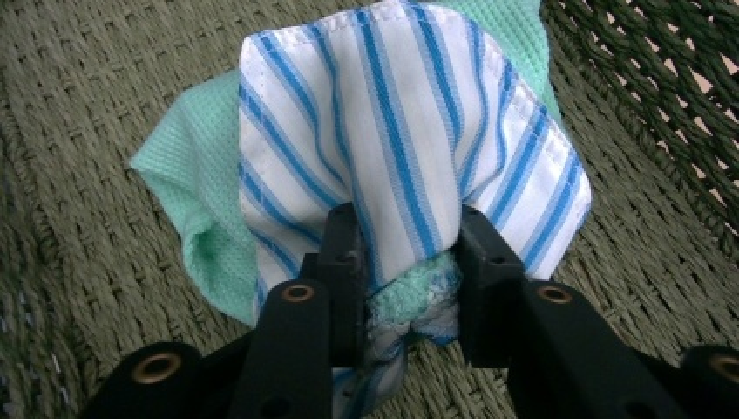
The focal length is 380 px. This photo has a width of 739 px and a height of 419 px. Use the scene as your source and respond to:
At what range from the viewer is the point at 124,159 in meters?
0.169

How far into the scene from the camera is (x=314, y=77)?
3.75 inches

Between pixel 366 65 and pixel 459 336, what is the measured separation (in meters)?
0.066

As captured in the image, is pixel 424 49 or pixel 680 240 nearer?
pixel 424 49

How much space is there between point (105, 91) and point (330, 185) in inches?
5.73

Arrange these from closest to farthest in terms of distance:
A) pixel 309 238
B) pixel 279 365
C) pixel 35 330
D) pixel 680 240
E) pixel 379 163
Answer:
pixel 279 365 < pixel 379 163 < pixel 309 238 < pixel 35 330 < pixel 680 240

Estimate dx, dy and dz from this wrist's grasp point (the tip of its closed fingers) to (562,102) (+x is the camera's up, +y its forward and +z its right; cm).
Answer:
(5.8, 6.2, 8.0)

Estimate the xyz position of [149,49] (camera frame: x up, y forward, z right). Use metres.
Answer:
(0.078, 0.183, -0.108)

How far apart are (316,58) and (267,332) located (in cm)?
6.7

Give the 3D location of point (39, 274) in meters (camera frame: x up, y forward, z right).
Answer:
(-0.026, 0.150, -0.132)

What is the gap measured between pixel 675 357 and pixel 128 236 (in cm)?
23.1

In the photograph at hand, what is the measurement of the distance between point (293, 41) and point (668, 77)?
14.6cm

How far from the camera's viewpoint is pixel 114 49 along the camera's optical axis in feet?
0.601

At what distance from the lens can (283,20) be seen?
0.612ft

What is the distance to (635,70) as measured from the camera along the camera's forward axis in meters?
0.158

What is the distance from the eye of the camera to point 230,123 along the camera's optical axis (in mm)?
111

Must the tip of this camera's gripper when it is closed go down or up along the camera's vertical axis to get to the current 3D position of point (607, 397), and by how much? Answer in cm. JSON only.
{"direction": "down", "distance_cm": 1.7}

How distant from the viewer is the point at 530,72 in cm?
11.1

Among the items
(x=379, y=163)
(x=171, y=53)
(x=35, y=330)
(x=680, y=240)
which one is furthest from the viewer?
(x=171, y=53)

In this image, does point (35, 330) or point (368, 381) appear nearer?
point (368, 381)

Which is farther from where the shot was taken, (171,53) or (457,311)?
(171,53)

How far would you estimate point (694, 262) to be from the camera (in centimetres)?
15.8

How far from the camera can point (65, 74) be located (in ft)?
0.590

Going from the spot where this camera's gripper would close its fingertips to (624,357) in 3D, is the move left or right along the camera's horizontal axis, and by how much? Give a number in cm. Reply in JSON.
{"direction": "right", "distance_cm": 2.8}

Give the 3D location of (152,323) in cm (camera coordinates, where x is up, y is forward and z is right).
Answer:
(-4.6, 15.2, -8.8)

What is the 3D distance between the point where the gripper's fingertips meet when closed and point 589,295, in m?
0.096

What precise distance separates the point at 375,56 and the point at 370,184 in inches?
1.15
